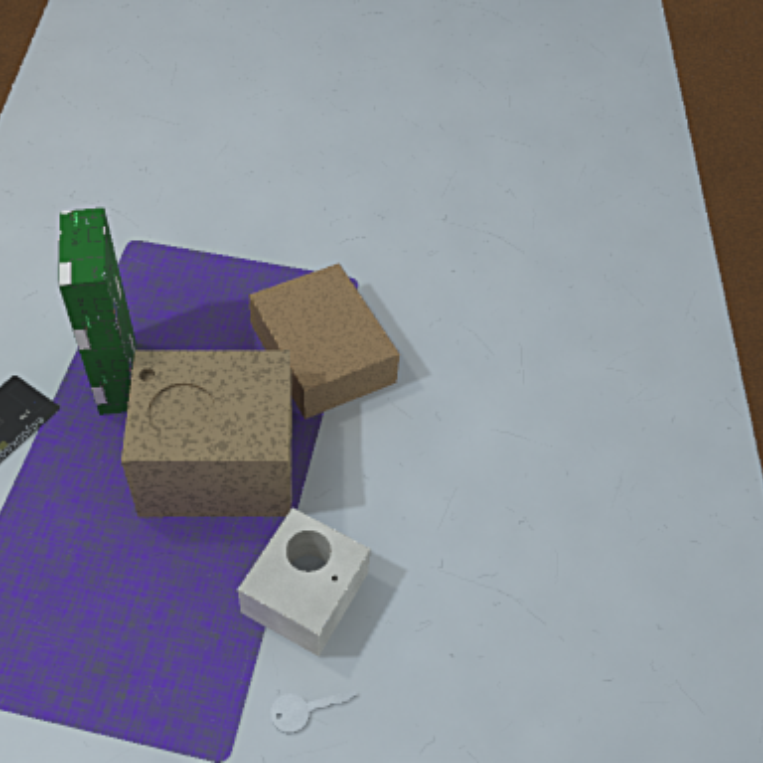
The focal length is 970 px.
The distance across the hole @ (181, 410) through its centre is 4.7 centimetres.
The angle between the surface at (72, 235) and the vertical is 90 deg.
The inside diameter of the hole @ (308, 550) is 3.1 centimetres.
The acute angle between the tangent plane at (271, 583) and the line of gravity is 90 deg.
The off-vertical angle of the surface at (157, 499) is 0 deg.
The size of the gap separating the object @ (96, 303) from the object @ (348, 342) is 9.7 centimetres.
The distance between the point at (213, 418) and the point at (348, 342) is 14.3 centimetres.
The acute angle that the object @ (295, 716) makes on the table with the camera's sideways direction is 27 deg.
